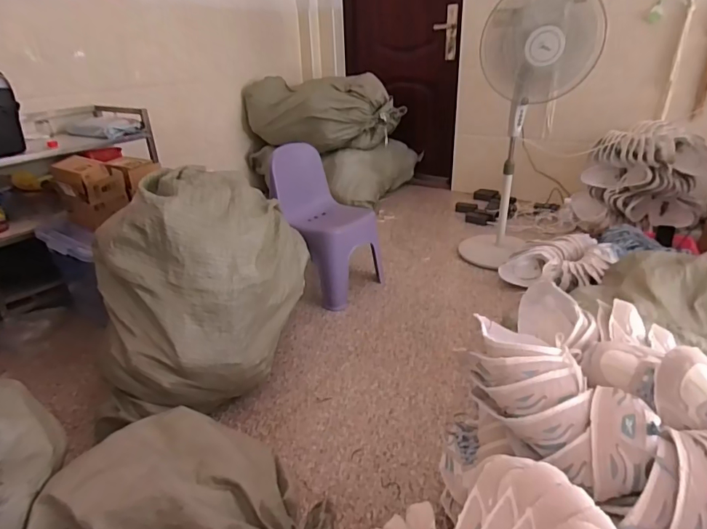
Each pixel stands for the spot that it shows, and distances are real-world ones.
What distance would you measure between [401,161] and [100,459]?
2173 mm

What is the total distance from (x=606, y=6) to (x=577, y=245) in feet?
3.82

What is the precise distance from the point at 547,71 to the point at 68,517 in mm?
2502

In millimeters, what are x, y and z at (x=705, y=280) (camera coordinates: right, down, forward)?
(962, 43, 1235)

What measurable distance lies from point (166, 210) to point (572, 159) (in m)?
2.12

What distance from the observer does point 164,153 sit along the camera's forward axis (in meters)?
2.20

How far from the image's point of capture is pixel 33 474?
2.454ft

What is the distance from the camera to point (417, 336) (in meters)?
1.53

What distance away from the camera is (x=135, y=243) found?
3.516ft

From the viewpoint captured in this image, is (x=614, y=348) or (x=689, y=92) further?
(x=689, y=92)

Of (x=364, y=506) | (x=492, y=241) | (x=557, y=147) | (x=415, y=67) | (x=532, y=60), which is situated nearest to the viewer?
(x=364, y=506)

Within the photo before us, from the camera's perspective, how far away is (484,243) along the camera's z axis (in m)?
1.99

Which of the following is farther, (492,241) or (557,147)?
(557,147)

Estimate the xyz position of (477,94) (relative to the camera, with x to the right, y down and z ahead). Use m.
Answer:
(0.688, -0.947, 2.505)

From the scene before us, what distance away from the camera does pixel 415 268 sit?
1.92m

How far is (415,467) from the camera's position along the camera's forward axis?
3.579ft

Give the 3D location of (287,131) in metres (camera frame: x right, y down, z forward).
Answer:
(-0.347, -0.704, 2.380)

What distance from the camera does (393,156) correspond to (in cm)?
252.7

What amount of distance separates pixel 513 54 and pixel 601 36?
0.79m

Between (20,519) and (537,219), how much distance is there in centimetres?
229.6

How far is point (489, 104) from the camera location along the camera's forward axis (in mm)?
2498

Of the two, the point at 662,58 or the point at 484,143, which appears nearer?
the point at 662,58

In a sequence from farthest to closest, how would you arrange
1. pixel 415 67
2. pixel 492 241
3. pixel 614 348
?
pixel 415 67 → pixel 492 241 → pixel 614 348
